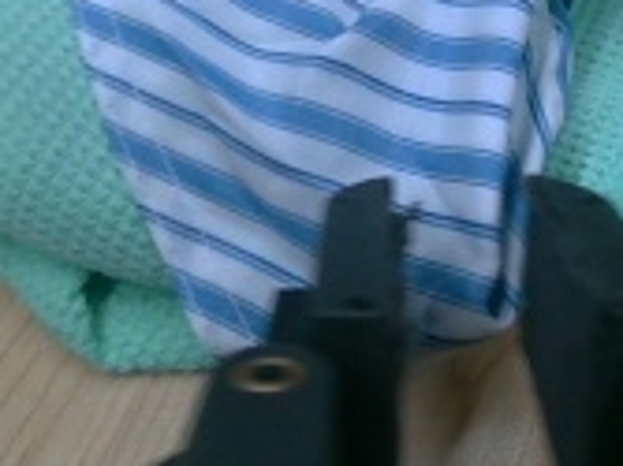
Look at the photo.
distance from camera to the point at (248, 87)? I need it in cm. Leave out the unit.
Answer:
10.8
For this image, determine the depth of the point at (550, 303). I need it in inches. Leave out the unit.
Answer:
3.3
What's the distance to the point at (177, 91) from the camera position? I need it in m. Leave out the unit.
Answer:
0.108
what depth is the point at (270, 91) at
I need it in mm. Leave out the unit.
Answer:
107
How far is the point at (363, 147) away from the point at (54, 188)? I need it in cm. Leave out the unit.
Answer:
5.1
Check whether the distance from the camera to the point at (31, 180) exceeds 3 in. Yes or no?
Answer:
yes
